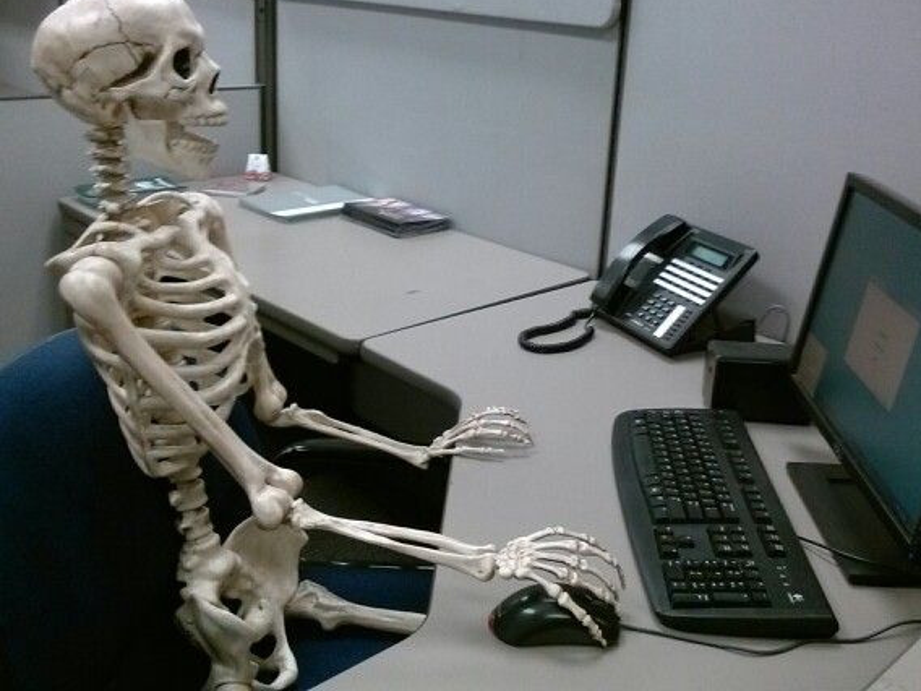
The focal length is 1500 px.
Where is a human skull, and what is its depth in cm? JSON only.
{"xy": [135, 70], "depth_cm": 143.5}
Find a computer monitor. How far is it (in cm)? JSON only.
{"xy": [902, 383], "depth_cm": 143.4}
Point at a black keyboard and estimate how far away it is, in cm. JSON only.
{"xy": [712, 527], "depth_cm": 147.3}
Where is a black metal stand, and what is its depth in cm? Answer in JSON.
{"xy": [869, 534], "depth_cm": 152.0}
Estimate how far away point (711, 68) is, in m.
2.044
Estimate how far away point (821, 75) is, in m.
1.927
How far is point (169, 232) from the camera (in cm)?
148.2
